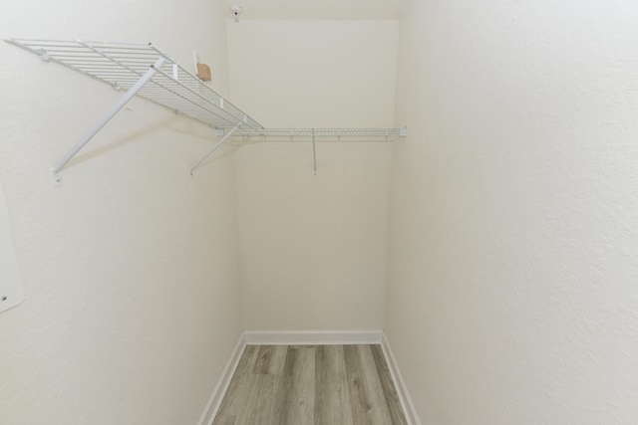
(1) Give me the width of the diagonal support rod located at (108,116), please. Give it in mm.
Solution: 16 millimetres
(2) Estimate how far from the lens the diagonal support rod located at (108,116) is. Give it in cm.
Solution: 82.5 centimetres
